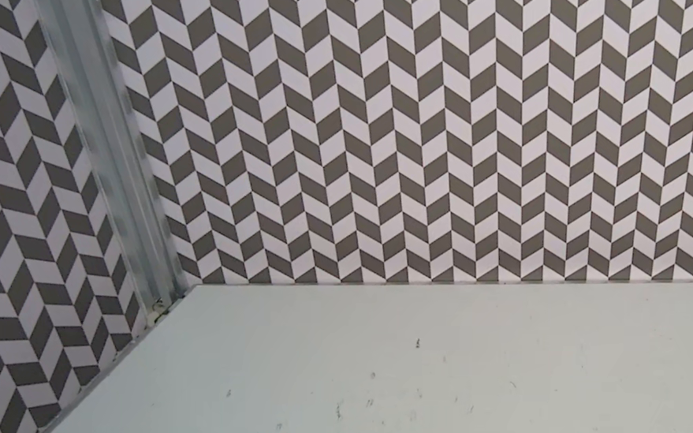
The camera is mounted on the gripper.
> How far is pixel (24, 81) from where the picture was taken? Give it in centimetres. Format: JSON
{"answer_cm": 55.6}
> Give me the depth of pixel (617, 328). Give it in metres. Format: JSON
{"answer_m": 0.440}
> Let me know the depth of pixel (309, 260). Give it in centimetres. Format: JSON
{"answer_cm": 60.4}
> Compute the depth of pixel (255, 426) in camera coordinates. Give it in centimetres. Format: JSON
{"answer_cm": 42.0}
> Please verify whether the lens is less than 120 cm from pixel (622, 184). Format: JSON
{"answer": true}
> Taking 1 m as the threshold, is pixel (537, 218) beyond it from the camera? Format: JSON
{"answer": false}
